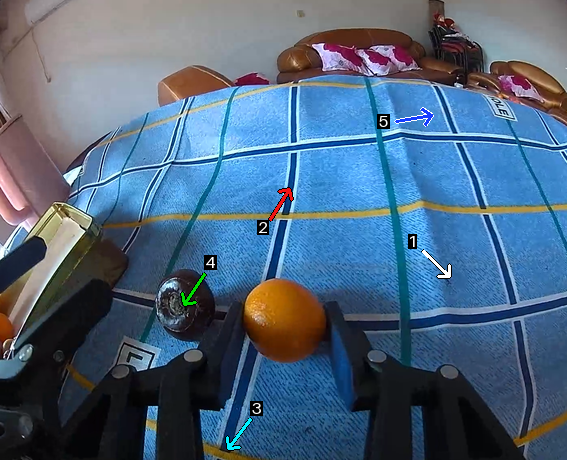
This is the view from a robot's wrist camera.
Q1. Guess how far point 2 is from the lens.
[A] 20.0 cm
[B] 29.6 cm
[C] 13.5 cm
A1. A

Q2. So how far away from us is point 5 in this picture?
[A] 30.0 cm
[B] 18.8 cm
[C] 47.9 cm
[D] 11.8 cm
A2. B

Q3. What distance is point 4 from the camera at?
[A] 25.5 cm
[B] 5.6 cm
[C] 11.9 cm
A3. C

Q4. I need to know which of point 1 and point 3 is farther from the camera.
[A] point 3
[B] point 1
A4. B

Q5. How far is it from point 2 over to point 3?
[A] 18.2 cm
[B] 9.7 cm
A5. A

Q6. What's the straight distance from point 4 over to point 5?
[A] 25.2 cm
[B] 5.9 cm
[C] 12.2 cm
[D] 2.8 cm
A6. A

